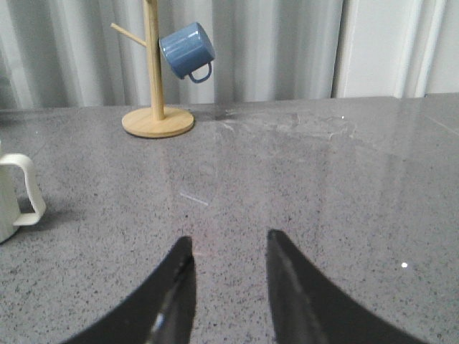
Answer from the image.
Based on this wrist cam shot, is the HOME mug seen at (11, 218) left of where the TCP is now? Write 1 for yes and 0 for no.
1
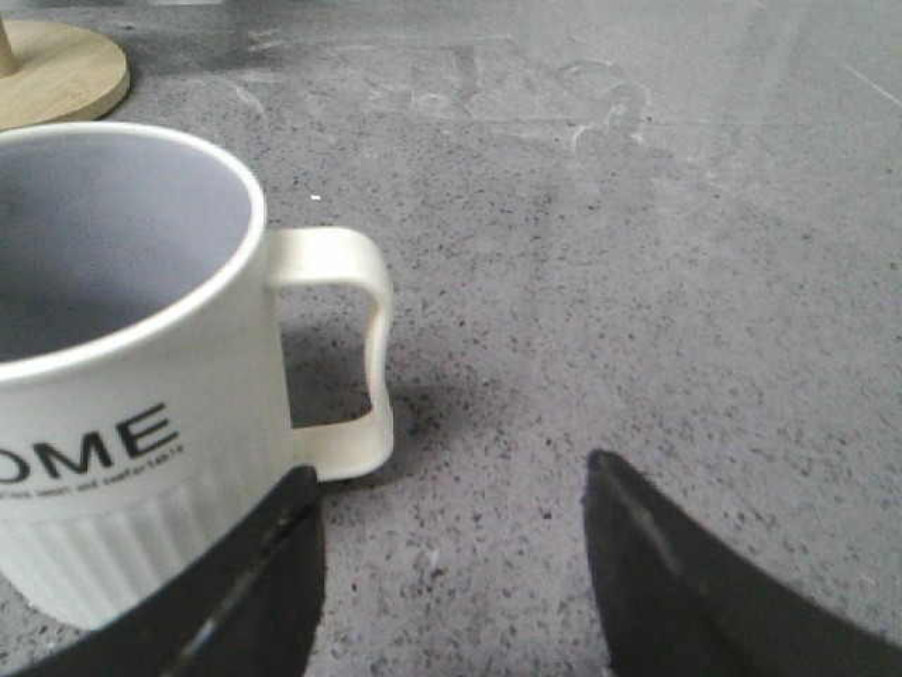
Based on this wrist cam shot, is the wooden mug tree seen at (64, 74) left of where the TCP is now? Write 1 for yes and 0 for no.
1
